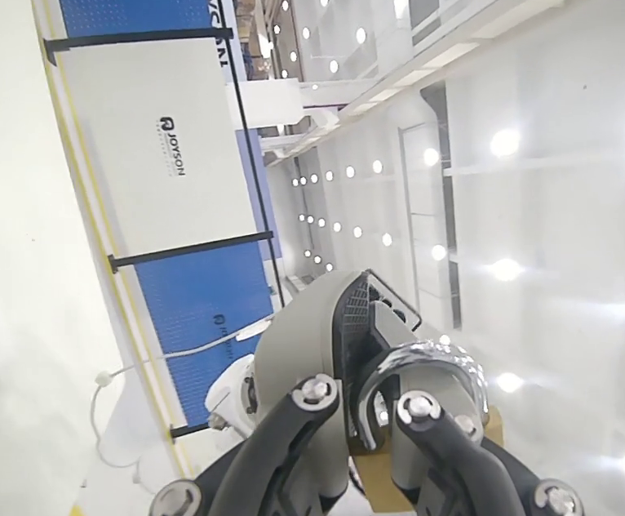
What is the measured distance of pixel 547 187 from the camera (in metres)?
3.693

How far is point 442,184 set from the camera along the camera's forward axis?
17.990 feet

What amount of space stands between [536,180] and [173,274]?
352.1 cm

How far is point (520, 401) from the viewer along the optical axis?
186.18 inches

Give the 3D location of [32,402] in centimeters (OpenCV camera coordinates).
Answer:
(-26.3, 13.4, 38.1)

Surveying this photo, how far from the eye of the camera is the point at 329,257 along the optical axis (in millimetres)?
9559

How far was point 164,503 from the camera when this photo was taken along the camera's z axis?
9.2cm

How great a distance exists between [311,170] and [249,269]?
713.4 centimetres

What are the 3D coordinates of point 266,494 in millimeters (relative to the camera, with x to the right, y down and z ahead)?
(-11, 55, 87)

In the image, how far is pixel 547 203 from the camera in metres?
3.722

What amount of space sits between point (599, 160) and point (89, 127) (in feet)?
12.014

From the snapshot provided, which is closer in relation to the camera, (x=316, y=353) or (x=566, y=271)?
(x=316, y=353)

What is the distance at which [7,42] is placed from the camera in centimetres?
48.5

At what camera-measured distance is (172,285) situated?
279.4cm

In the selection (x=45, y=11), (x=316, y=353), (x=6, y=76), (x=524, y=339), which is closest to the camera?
(x=316, y=353)

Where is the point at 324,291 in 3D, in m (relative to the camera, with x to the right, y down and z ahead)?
(0.005, 0.013, 0.153)

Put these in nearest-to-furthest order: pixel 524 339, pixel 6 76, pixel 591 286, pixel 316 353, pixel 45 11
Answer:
pixel 316 353
pixel 6 76
pixel 45 11
pixel 591 286
pixel 524 339

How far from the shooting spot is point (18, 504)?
31.4 centimetres

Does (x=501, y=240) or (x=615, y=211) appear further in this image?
(x=501, y=240)

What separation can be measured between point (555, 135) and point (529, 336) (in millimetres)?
2373

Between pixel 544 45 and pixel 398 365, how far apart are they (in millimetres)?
4458

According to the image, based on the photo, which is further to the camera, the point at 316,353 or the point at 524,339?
the point at 524,339

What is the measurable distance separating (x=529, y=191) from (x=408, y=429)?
4.508 meters
